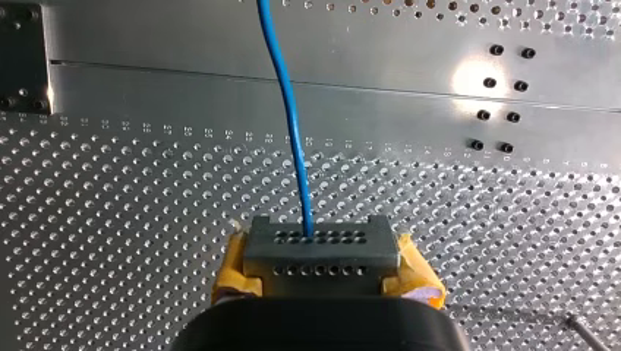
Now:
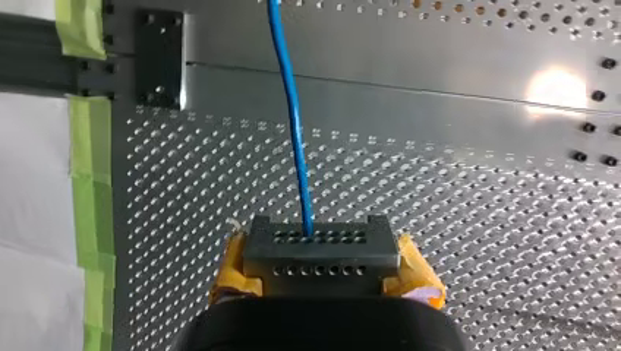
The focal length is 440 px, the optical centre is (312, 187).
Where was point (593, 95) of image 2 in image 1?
[485, 82]
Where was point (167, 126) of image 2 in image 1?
[37, 133]
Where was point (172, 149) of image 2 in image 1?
[46, 159]
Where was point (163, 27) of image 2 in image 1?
[17, 22]
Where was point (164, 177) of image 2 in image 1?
[41, 190]
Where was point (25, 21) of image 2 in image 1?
out of view
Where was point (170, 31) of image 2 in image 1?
[27, 26]
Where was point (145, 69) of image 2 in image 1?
[4, 70]
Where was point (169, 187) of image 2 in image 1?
[47, 201]
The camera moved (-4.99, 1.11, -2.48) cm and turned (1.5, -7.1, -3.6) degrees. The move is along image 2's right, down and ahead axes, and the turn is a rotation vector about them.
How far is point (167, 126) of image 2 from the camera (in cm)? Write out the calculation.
In image 1: (37, 133)
Lens distortion: small
With the camera's turn undone = (37, 133) rotated by (-1.5, 7.1, 3.6) degrees = (112, 133)
Disparity in x = 112 - 167 = -55 px
Pixels from centre = 112 - 312 = -200 px
Depth = (focal length · move right - pixels from centre · move ahead) / disparity = (440 · (-4.99) - (-200) · (-2.48)) / (-55) = (-2195.6 - 496) / (-55) = -2691.6 / (-55) = 48.9 cm
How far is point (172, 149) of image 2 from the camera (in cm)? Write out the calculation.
In image 1: (46, 159)
Lens distortion: small
With the camera's turn undone = (46, 159) rotated by (-1.5, 7.1, 3.6) degrees = (118, 158)
Disparity in x = 118 - 172 = -54 px
Pixels from centre = 118 - 312 = -194 px
Depth = (focal length · move right - pixels from centre · move ahead) / disparity = (440 · (-4.99) - (-194) · (-2.48)) / (-54) = (-2195.6 - 481.12) / (-54) = -2676.72 / (-54) = 49.6 cm
